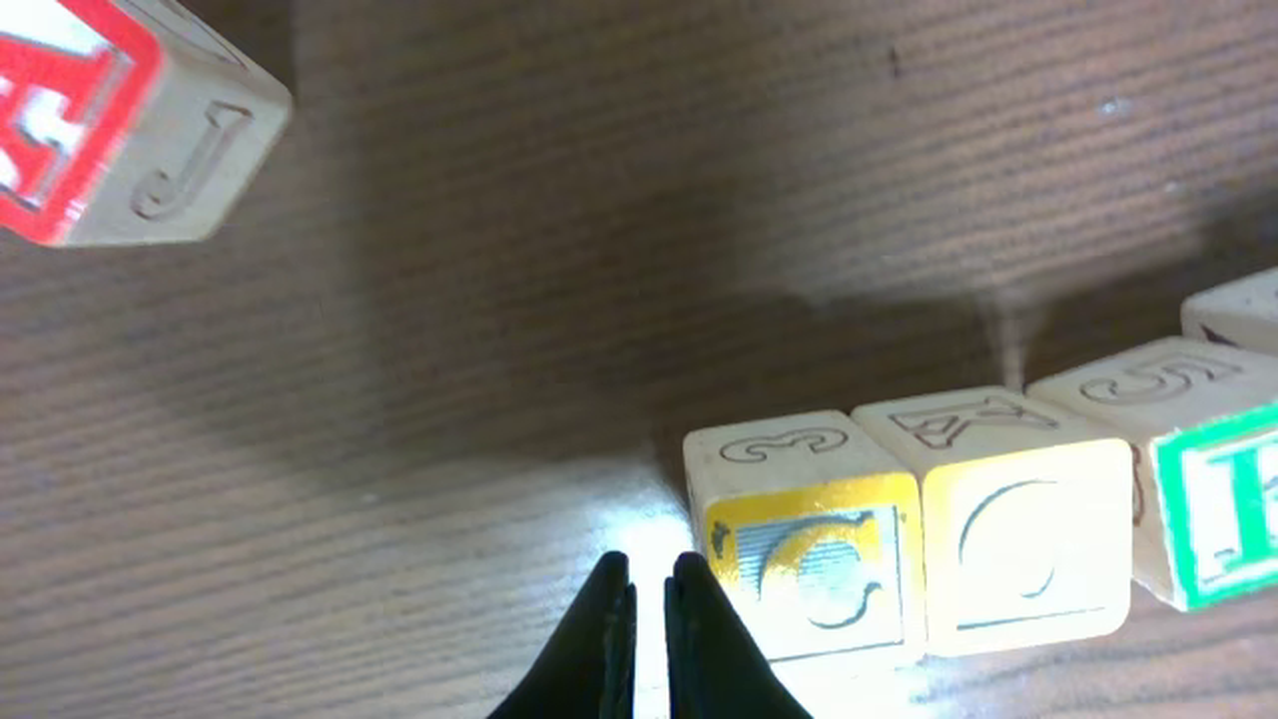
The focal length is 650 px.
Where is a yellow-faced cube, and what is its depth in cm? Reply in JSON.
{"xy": [805, 498], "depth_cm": 8.7}
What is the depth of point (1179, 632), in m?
0.129
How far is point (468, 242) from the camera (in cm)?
10.9
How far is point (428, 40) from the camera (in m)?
0.102
